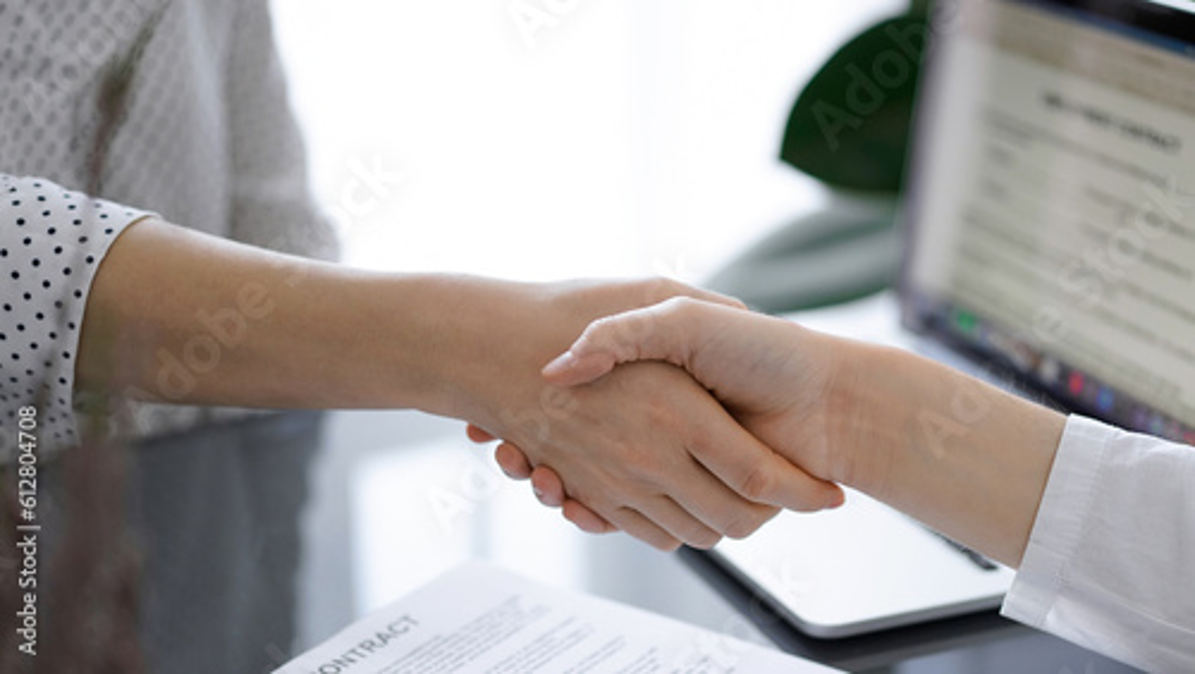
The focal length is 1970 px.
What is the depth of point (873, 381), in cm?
95.3
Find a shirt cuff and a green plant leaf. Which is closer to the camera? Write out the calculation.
Shirt cuff: at (1059, 522), depth ≈ 89.9 cm
Green plant leaf: at (861, 108), depth ≈ 127.4 cm
Compare the depths: 89.9 < 127.4
Answer: shirt cuff
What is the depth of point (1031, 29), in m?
1.112
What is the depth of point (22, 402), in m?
0.973
